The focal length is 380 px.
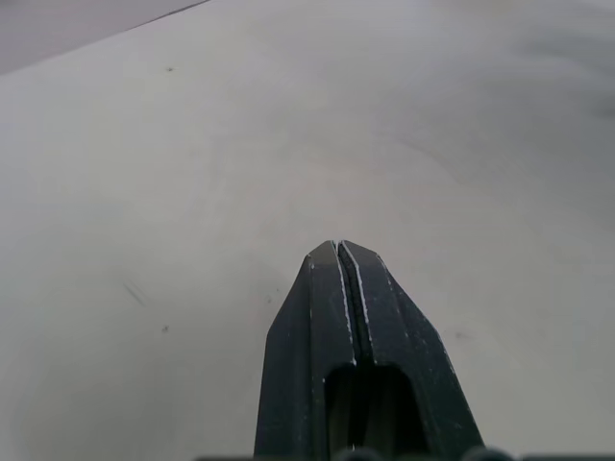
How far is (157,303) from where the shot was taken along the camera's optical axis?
0.461 ft

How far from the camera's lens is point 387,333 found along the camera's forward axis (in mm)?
62

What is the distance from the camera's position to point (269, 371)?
0.203 feet

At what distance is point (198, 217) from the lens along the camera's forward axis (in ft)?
0.548

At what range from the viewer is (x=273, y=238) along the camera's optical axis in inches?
6.37

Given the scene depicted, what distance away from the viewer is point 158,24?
0.280m

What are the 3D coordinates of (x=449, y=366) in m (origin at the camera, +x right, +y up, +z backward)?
(0.023, -0.022, -0.061)

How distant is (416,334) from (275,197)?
122 mm

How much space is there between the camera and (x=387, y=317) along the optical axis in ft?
0.213

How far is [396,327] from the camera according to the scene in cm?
6.4

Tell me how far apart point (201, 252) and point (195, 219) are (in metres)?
0.018

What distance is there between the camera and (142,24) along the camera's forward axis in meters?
0.280

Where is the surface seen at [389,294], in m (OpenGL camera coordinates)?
(0.015, -0.012, -0.069)

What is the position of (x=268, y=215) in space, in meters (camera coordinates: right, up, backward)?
(-0.017, 0.005, -0.169)
